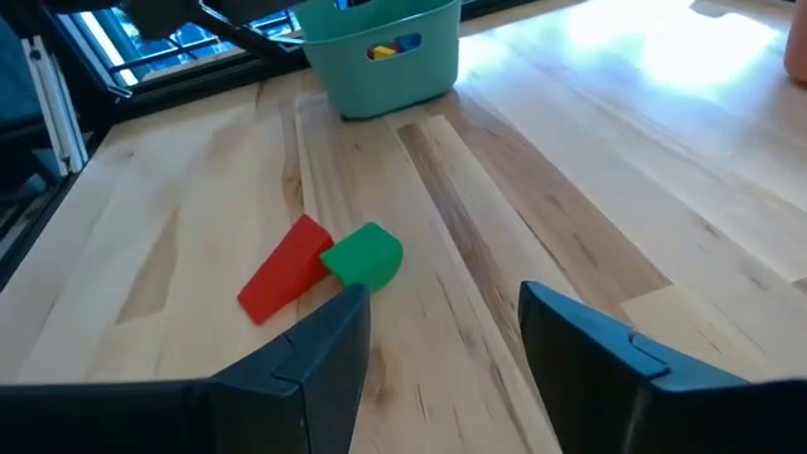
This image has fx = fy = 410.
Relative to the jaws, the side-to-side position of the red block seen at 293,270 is 7.9 cm to the left.
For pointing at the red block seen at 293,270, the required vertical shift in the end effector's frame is down.
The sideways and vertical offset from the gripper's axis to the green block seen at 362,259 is 3.8 cm to the left and 3.9 cm down.
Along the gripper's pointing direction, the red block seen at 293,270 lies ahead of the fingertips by 11.6 cm.
